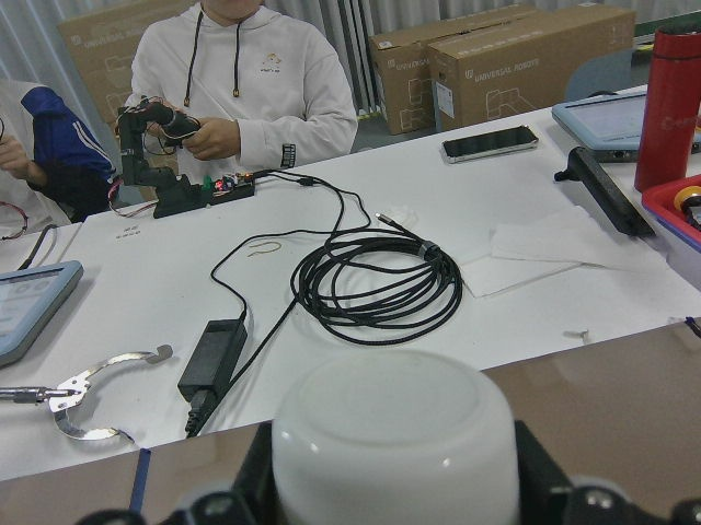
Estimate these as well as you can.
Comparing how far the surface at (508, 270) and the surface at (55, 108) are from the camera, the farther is the surface at (55, 108).
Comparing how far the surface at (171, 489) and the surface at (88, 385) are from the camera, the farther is the surface at (88, 385).
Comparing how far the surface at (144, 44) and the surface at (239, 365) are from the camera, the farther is the surface at (144, 44).
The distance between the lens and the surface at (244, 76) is 121.7 centimeters.
